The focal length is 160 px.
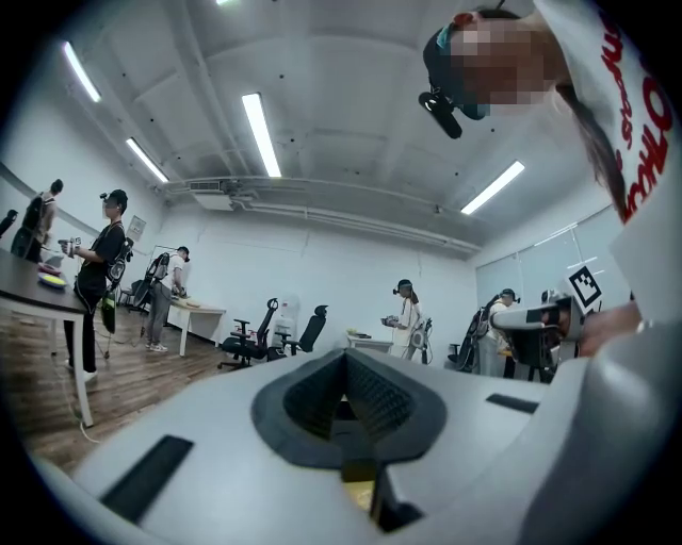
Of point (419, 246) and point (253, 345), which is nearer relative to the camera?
point (253, 345)

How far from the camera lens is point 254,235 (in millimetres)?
2998

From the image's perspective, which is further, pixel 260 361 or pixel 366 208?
pixel 366 208

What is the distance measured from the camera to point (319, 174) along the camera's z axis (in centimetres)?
289.5

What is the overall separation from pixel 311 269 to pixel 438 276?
267.7 centimetres

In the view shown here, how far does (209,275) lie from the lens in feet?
8.858

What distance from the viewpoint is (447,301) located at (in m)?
3.076

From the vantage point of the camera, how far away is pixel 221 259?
2807mm

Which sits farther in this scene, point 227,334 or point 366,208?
point 366,208

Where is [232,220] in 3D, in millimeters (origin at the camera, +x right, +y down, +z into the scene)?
(-2389, -1116, 3035)

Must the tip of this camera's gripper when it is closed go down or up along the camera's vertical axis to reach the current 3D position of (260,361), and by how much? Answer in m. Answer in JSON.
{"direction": "down", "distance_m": 1.334}

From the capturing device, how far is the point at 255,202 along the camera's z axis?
260.8 centimetres

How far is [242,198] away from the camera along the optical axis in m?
2.576

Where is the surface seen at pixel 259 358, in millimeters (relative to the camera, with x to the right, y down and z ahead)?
(-1043, 1095, 1756)

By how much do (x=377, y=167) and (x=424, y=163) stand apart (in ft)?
2.776

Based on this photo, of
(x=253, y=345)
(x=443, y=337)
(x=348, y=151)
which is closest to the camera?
(x=253, y=345)

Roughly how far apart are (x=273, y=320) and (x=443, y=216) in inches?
166.51

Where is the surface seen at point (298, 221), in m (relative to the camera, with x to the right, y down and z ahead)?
(-0.892, -1.031, 3.172)

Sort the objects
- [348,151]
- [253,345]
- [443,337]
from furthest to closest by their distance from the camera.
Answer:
[443,337]
[348,151]
[253,345]

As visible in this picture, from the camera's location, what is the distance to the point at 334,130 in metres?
1.985

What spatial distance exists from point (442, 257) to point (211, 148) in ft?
17.153

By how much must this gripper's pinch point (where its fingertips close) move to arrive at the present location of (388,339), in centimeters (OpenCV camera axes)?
(84.5, 119.3, 266.8)

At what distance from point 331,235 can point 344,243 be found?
0.981 feet

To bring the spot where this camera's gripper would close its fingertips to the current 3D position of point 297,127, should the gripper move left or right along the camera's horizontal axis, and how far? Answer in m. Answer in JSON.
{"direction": "left", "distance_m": 0.689}

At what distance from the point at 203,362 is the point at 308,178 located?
360.7 cm

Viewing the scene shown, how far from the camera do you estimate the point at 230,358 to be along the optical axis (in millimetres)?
2128

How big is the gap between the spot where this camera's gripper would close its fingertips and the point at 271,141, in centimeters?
220.3
